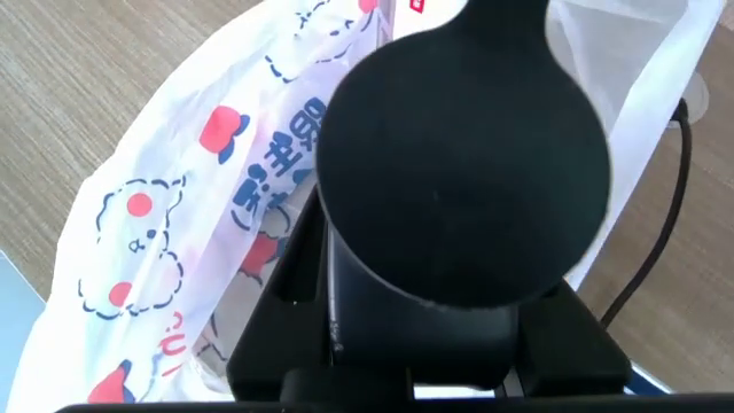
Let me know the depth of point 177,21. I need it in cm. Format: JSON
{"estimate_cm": 29.0}
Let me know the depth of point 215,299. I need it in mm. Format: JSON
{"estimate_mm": 217}
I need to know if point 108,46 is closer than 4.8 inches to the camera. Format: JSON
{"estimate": false}
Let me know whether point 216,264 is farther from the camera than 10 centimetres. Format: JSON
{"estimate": true}
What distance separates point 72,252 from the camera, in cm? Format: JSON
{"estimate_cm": 16.1}
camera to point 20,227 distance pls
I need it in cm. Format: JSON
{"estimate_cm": 24.8}
